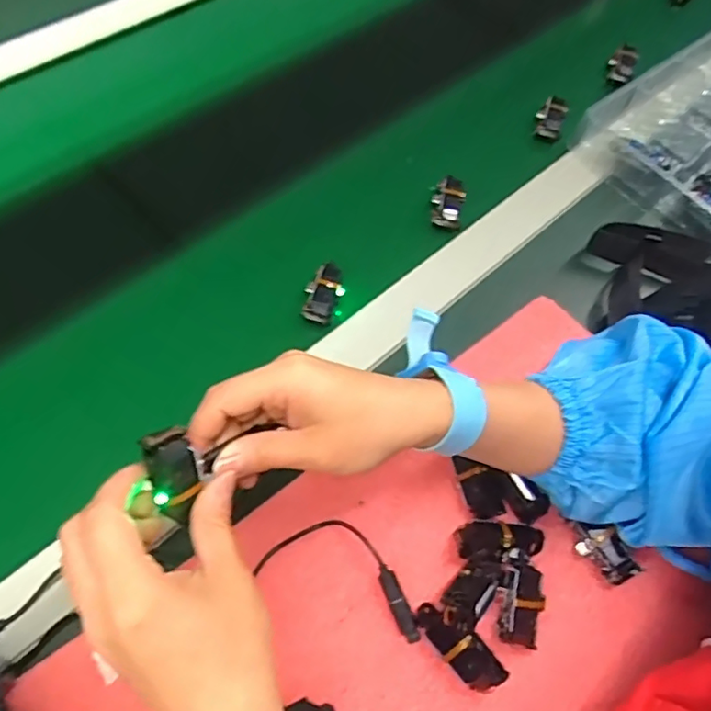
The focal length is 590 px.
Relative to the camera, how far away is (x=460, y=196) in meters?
0.524

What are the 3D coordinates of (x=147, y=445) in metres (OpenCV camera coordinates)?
(-0.091, 0.040, 0.260)

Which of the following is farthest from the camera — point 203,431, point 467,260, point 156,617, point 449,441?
point 467,260

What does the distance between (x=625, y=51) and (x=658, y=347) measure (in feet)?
1.682

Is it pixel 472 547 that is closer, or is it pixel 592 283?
pixel 472 547

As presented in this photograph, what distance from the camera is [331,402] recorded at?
0.284m

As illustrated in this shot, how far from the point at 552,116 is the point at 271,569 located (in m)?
0.521

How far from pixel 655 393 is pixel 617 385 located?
0.040 metres

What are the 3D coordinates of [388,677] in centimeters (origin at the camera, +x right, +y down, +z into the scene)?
(1.9, 18.3, 33.7)

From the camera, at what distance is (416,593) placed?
35.9 cm

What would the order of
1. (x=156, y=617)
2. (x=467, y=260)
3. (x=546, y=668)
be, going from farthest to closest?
(x=467, y=260) → (x=546, y=668) → (x=156, y=617)

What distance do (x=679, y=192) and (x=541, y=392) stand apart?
0.337m

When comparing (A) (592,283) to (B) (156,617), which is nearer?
(B) (156,617)

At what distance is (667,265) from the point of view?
513 mm

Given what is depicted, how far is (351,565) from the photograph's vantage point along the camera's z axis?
36.2 centimetres

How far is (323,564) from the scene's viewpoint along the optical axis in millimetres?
361

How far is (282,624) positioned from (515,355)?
252 mm

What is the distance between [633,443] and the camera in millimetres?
322

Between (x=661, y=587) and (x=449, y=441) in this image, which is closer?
(x=449, y=441)

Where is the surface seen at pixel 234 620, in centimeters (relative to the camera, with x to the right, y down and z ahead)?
(-4.9, 10.8, 24.1)

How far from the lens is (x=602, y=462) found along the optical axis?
33.2 cm

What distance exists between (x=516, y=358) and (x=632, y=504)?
0.470 feet

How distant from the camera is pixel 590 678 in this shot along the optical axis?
1.133 ft
